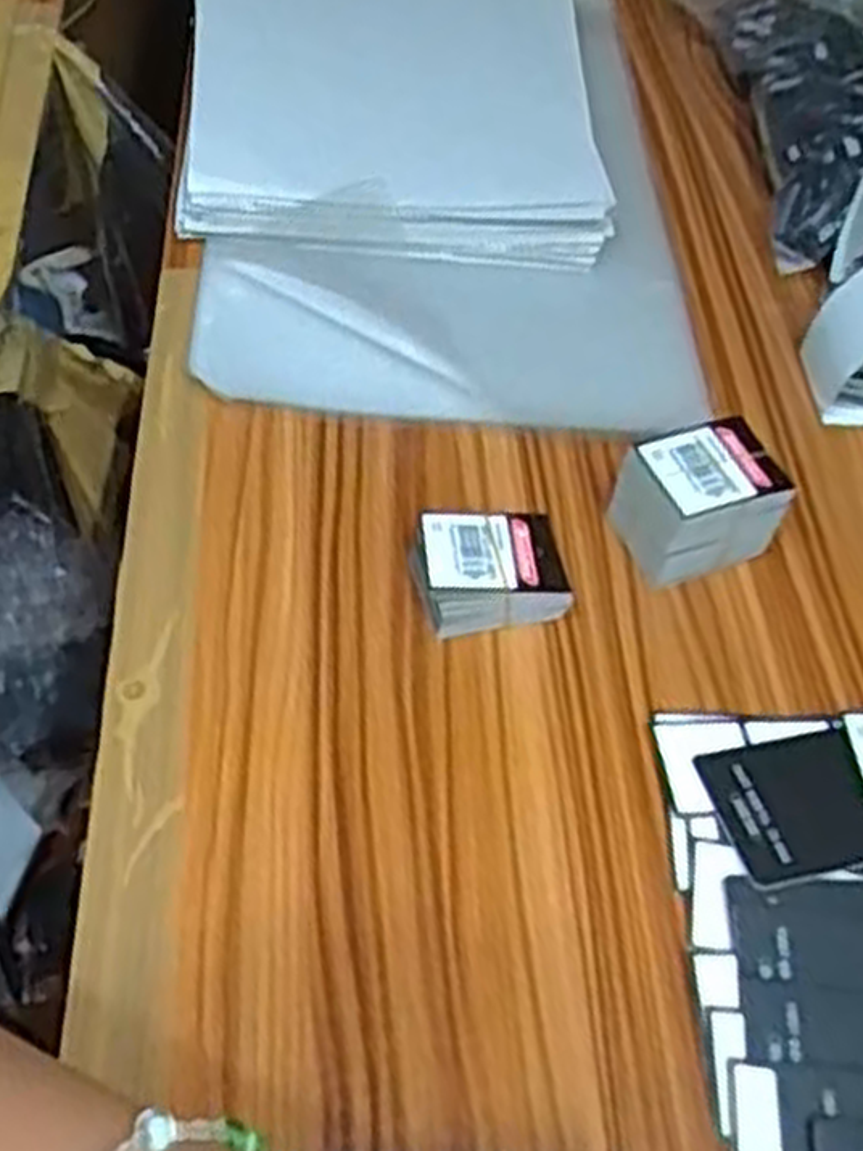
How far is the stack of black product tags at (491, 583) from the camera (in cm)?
48.8
